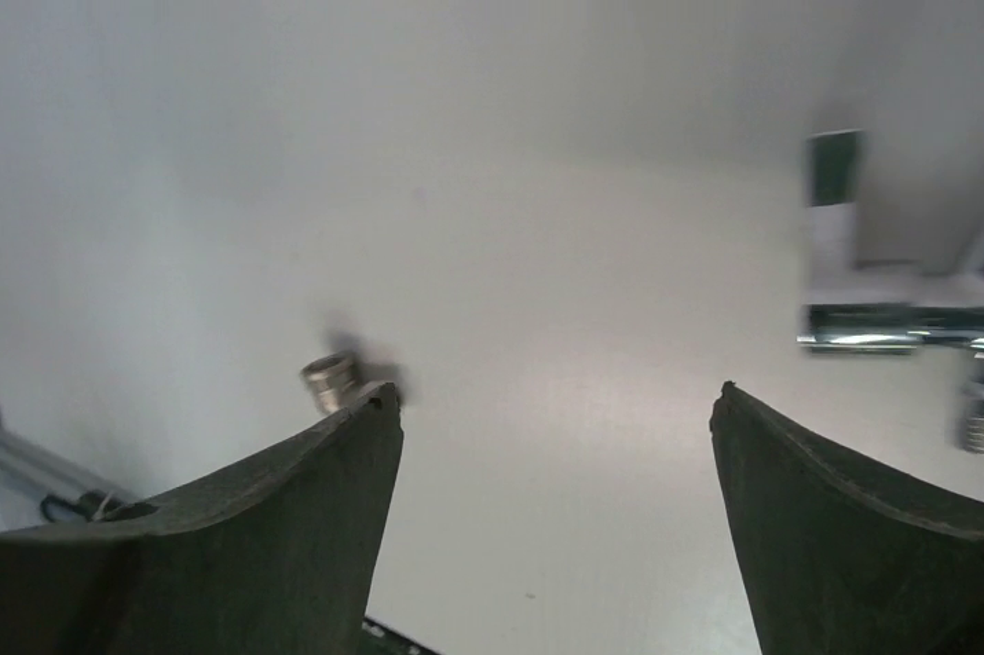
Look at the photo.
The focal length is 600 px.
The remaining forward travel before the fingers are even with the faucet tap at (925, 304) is 2.7 centimetres.
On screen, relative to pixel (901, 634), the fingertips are higher.
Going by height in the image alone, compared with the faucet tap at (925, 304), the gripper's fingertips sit lower.
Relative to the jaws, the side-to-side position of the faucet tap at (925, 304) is 10.2 centimetres to the right.
